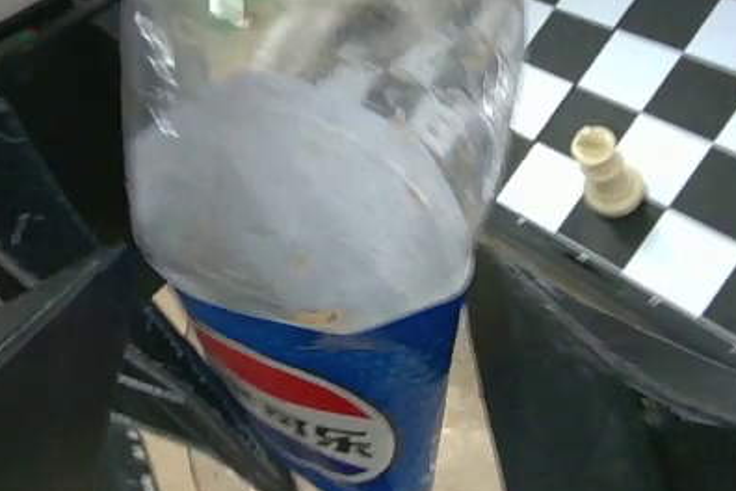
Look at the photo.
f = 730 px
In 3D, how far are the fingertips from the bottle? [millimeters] 65
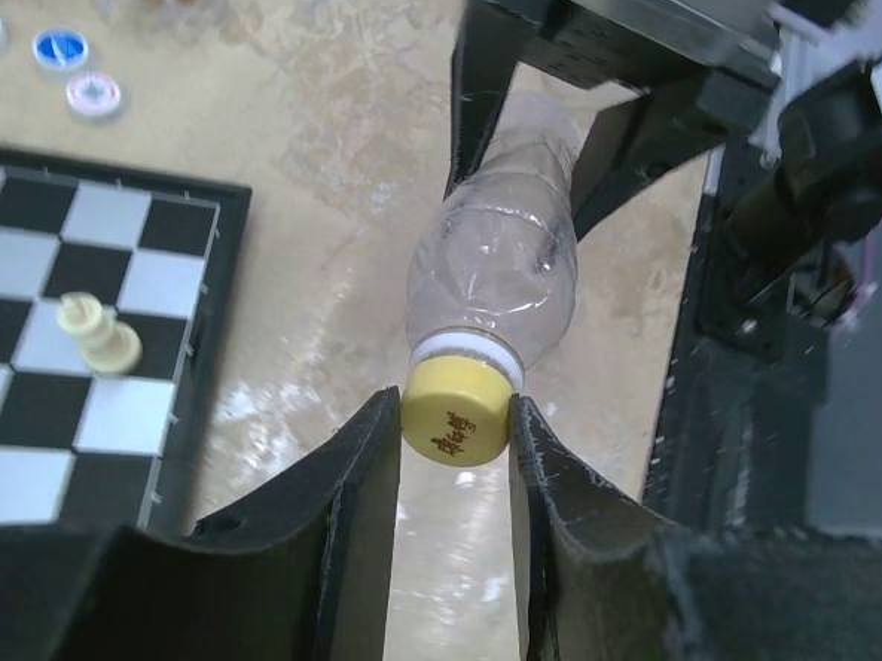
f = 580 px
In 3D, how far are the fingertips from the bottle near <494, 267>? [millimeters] 42
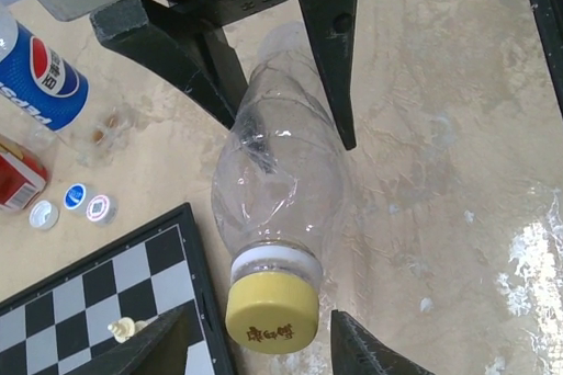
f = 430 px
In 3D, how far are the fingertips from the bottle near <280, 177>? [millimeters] 52
